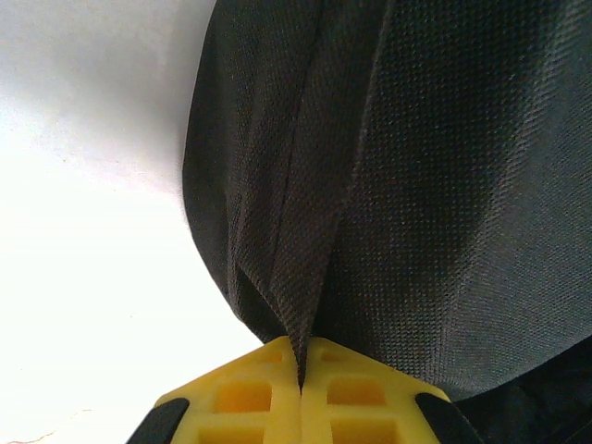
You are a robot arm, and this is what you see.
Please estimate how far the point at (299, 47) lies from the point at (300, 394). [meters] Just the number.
0.071
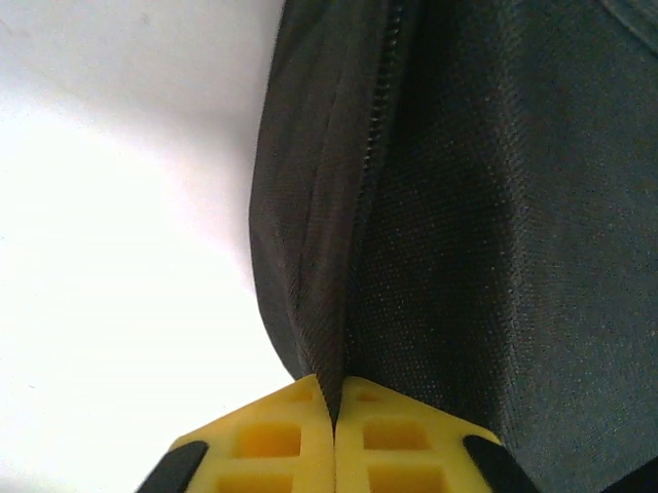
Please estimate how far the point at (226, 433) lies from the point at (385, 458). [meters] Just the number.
0.026
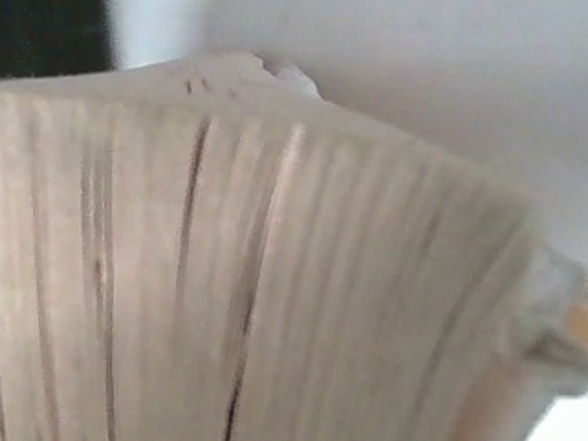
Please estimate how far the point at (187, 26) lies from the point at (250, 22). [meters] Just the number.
0.024
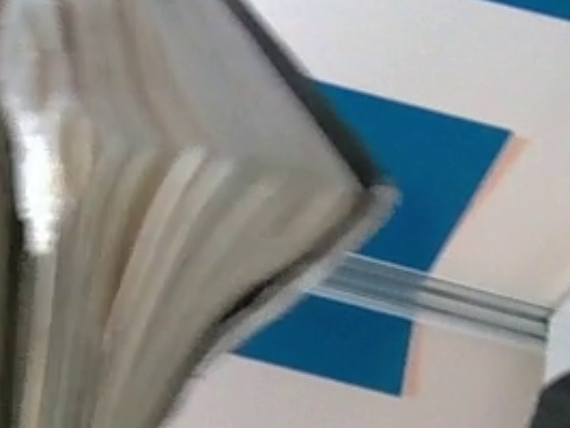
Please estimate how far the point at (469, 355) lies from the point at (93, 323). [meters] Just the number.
0.917
